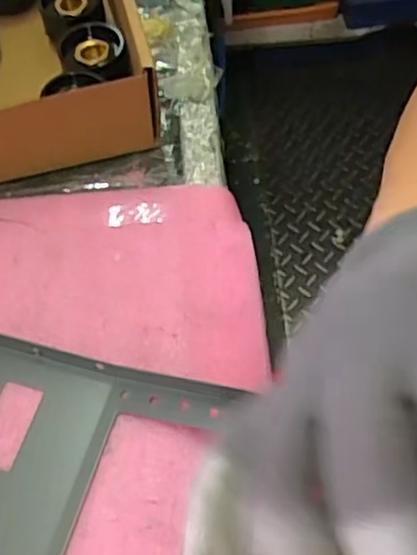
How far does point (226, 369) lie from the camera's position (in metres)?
0.301

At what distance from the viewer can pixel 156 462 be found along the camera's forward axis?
278mm

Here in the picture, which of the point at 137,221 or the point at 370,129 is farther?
the point at 370,129

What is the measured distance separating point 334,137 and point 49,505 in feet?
4.106

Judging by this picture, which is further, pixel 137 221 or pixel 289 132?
pixel 289 132

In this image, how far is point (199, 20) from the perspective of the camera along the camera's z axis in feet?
1.445

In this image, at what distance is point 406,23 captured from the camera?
4.682 feet

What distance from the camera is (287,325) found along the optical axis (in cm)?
118.5

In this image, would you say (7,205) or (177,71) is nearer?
(7,205)

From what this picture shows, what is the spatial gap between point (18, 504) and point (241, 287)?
0.142 m

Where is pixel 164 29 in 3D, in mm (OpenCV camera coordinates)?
(-28, -158, 432)

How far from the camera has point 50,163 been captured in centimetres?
36.8

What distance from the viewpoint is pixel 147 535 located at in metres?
0.263

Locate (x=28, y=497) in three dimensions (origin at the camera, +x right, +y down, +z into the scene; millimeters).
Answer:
(-76, 93, 273)

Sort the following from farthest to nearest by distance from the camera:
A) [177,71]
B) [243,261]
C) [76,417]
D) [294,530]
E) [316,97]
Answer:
1. [316,97]
2. [177,71]
3. [243,261]
4. [76,417]
5. [294,530]

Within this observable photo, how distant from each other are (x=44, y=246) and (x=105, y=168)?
0.205ft

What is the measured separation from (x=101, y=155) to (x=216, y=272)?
10.3 cm

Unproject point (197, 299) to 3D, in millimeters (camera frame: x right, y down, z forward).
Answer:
(-5, 11, 322)

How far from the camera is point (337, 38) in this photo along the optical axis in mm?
1474

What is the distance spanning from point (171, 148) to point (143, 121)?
2.2 centimetres

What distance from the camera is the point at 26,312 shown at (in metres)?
0.321

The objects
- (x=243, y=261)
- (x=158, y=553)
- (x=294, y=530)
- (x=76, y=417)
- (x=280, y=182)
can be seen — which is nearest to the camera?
(x=294, y=530)

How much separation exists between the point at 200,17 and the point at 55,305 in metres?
0.230
